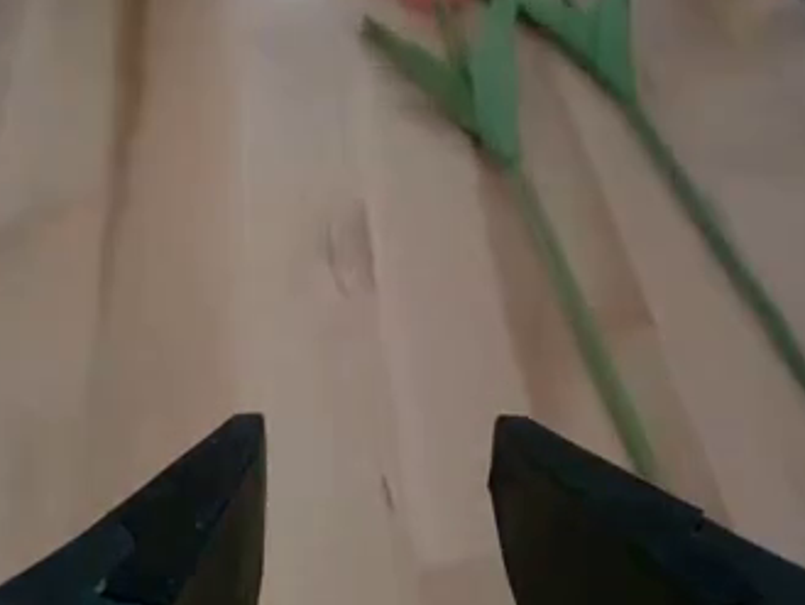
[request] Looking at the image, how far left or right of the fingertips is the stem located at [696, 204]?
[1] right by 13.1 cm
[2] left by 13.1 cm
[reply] [1]
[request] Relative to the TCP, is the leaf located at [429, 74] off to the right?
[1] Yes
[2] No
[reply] [1]
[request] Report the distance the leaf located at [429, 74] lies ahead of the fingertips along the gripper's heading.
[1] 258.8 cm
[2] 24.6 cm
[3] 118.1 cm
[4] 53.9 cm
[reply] [2]
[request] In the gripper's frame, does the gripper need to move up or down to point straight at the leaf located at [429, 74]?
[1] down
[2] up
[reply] [2]
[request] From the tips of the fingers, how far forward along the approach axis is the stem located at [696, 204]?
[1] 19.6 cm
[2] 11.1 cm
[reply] [1]
